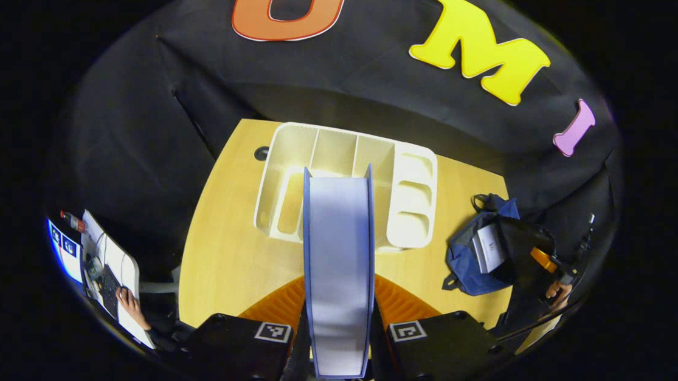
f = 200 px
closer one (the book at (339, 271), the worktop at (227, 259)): the book
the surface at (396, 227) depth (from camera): 35 centimeters
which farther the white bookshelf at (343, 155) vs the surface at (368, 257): the white bookshelf at (343, 155)
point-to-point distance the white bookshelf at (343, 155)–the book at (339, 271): 34 centimeters
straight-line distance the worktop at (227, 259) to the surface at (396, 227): 40 centimeters
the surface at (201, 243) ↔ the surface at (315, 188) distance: 46 centimeters
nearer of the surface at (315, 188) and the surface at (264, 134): the surface at (315, 188)
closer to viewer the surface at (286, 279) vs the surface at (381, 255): the surface at (286, 279)
